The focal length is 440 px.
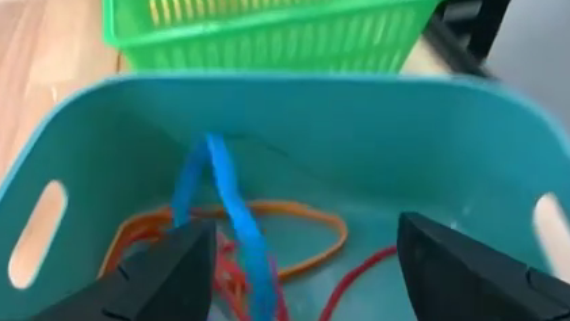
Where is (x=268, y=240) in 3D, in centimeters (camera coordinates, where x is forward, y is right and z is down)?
(16.5, -0.6, 3.0)

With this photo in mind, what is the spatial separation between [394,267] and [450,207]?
0.03 metres

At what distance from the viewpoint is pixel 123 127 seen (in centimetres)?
14.8

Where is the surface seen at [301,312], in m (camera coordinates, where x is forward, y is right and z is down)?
(0.147, 0.005, 0.050)

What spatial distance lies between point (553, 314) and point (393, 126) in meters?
0.10

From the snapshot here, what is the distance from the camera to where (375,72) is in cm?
22.1

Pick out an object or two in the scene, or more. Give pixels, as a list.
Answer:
- blue strand (241,221)

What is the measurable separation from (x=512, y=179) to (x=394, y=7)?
0.09 m

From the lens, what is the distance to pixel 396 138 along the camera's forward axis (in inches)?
6.12

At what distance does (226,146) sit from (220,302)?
0.05 meters

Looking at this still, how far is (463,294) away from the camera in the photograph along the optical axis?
0.08 metres

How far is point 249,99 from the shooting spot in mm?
147

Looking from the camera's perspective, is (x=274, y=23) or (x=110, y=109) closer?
(x=110, y=109)

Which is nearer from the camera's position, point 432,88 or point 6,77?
point 432,88

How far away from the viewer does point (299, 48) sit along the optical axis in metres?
0.19

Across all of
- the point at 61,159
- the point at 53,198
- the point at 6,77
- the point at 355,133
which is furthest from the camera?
the point at 6,77

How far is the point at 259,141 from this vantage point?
0.520 feet

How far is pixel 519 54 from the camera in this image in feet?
5.52
